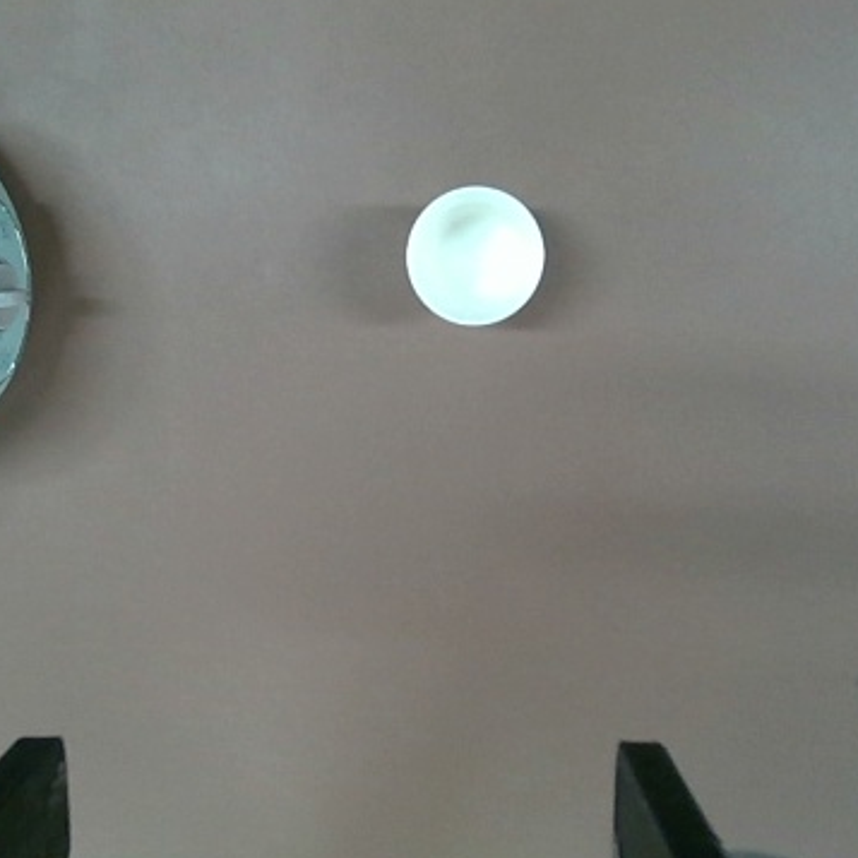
Question: which way to nudge the arm for the white cup at (477, 255), left or right
Answer: Right.

Question: Along the gripper frame's vertical axis, how far is the white cup at (477, 255) from where the gripper points?
Answer: Up by 13.9 cm.

Question: How much does the wrist need to advance for the fingertips to be even with the white cup at (477, 255)?
Answer: ~42.3 cm.

